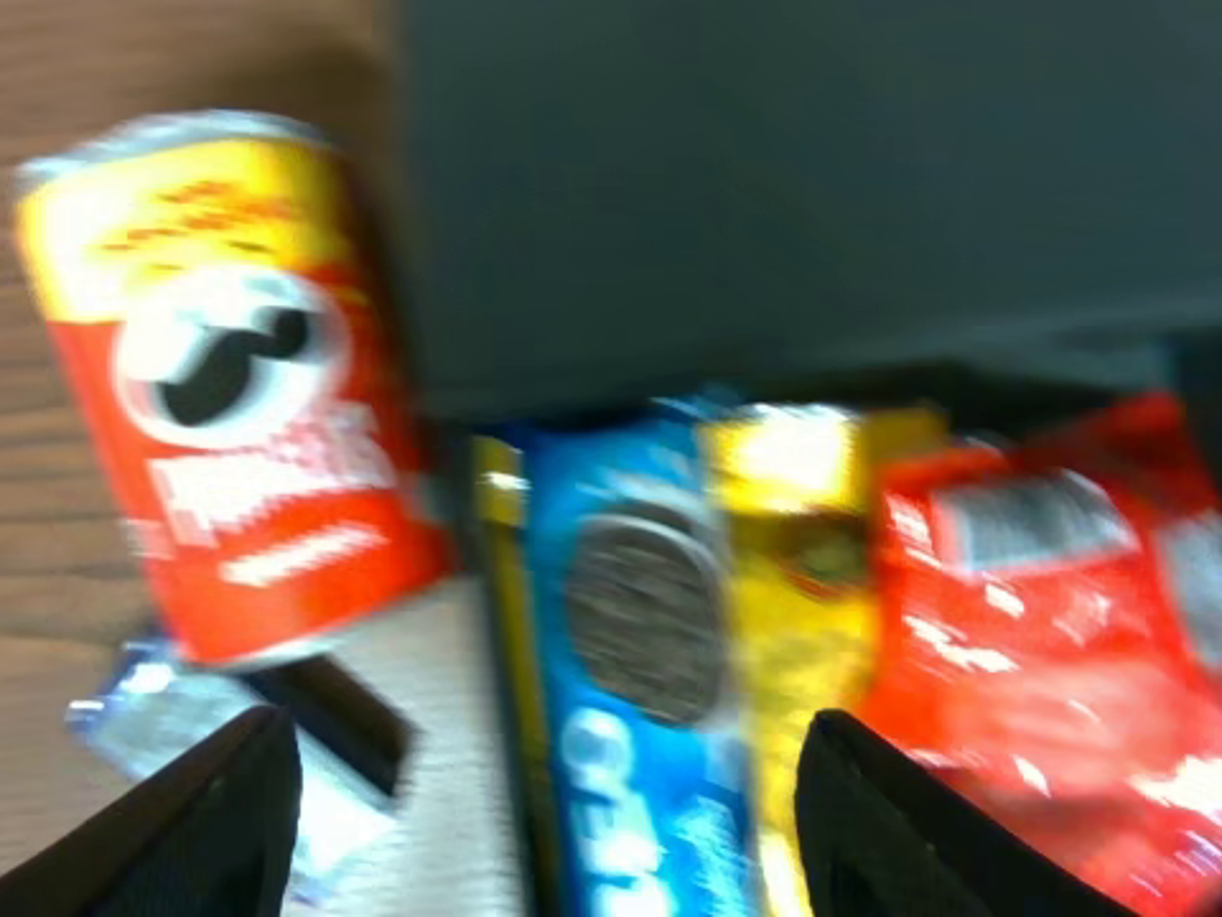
check: width of the can at (210, 304) < 10 cm?
Answer: yes
Need to know how long the can at (210, 304) is before moving on. Answer in centimeters. Number only.
Answer: 10.3
I need to know which is nearer the camera, the yellow packet or the can at (210, 304).
Answer: can
